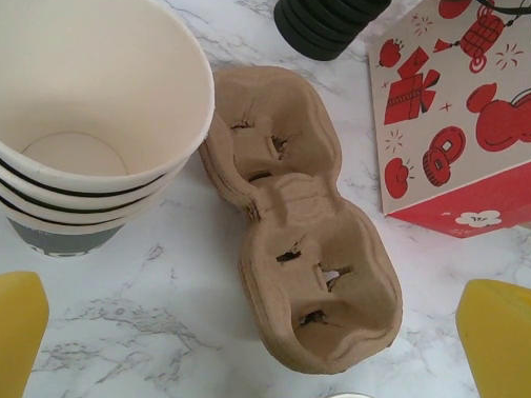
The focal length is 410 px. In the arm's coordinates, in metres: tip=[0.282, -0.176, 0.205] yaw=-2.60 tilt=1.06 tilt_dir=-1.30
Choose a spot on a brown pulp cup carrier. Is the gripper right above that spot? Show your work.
Brown pulp cup carrier: at (303, 223)
Where the gripper would land: (115, 346)
Error right in the image ≈ 0.100 m
Error up in the image ≈ 0.077 m
Image right, in the arm's axes = (cos(yaw), sin(yaw)) = (cos(-2.60), sin(-2.60)) = (-0.857, -0.516)
Image up, in the arm's axes = (-sin(yaw), cos(yaw)) = (0.516, -0.857)
Move = error right × image right + error up × image up = 0.100 × (-0.857, -0.516) + 0.077 × (0.516, -0.857) = (-0.046, -0.118) m
Target = tip + move = (0.282, -0.176) + (-0.046, -0.118) = (0.236, -0.294) m
Distance to move = √((-0.046)² + (-0.118)²) = 0.127 m
Lined up (within 0.02 m)? 0.127 ≥ 0.02, so no
